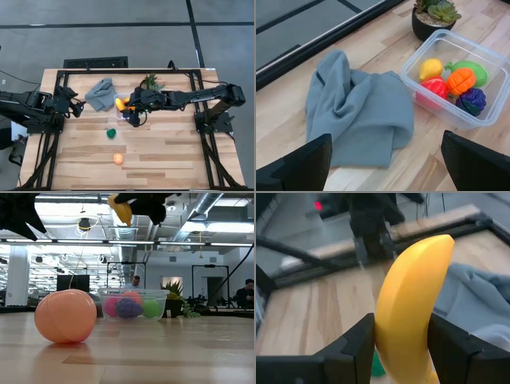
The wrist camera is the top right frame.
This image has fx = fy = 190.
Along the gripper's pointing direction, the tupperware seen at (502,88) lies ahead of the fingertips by 23.1 cm.
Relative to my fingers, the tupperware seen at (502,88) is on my right.
